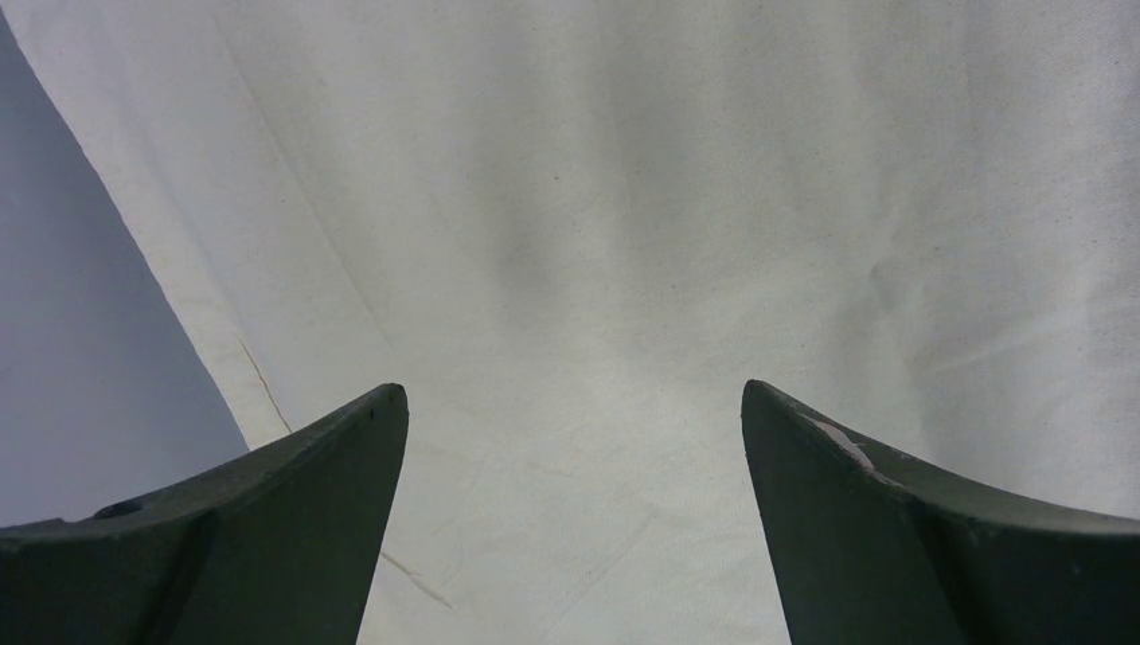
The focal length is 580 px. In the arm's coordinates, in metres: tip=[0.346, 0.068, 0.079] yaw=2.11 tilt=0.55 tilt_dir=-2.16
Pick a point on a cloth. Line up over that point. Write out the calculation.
Cloth: pixel (567, 211)
Going straight down, the gripper lands at: (619, 308)
Offset right in the picture ≈ -0.018 m
Offset up in the picture ≈ 0.034 m
Picture right, in the arm's axes = (cos(yaw), sin(yaw)) = (cos(2.11), sin(2.11)) = (-0.513, 0.858)
Picture up, in the arm's axes = (-sin(yaw), cos(yaw)) = (-0.858, -0.513)
Move = offset right * picture right + offset up * picture up = -0.018 * (-0.513, 0.858) + 0.034 * (-0.858, -0.513) = (-0.020, -0.033) m
Target = tip + move = (0.346, 0.068) + (-0.020, -0.033) = (0.326, 0.035) m
Distance to move = sqrt((-0.020)^2 + (-0.033)^2) = 0.039 m
Lined up before moving (within 0.02 m)? 0.039 >= 0.02, so no
